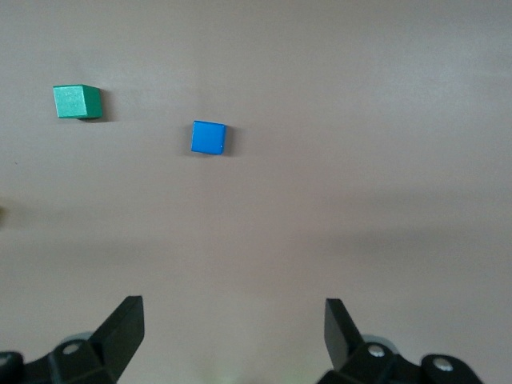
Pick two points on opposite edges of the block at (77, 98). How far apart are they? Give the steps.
Physical size ≈ 5.1 cm
Edge pixels: (77, 85), (77, 118)
Size in the image = 118 - 85 = 33 px
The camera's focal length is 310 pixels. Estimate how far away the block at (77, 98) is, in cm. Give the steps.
Depth = focal length * physical size / size in the image = 310 * 5.1 / 33 = 47.9 cm
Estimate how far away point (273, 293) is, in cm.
60.3
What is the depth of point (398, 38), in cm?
51.2
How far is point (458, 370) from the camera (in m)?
0.093
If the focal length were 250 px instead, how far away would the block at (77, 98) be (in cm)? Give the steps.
Depth = focal length * physical size / size in the image = 250 * 5.1 / 33 = 38.6 cm
